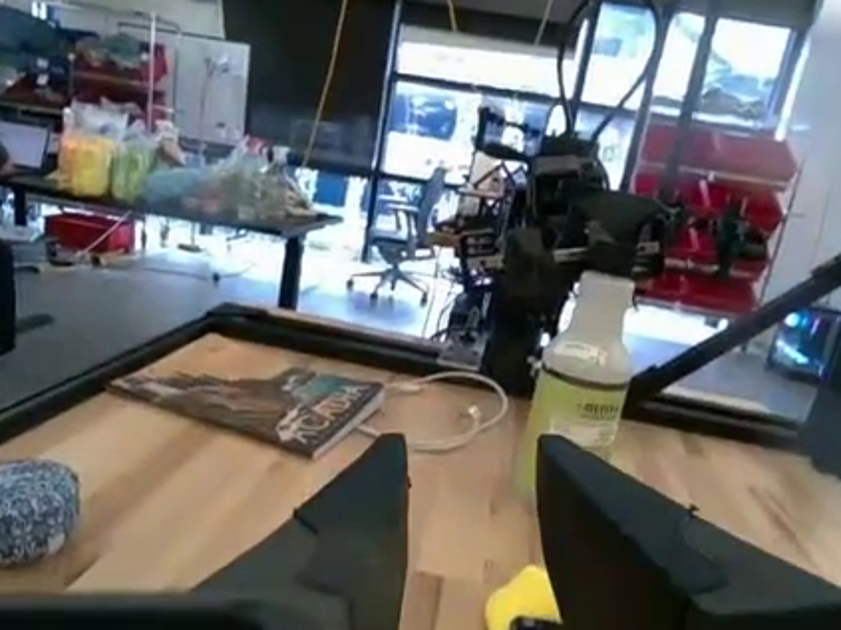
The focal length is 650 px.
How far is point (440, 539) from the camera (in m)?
0.46
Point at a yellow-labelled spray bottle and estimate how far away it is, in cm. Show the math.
Pixel: (583, 374)
Opposite edges: (538, 379), (623, 400)
Size in pixels = sqrt((623 - 538)**2 + (400 - 379)**2) = 88 px
Actual size ~ 6.6 cm
Distance from the camera = focal length * actual size / size in pixels = 650 * 6.6 / 88 = 48.8 cm
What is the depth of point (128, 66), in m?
3.58
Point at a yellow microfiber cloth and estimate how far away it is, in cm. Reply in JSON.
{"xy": [521, 599], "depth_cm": 38.0}
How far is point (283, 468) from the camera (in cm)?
51.9
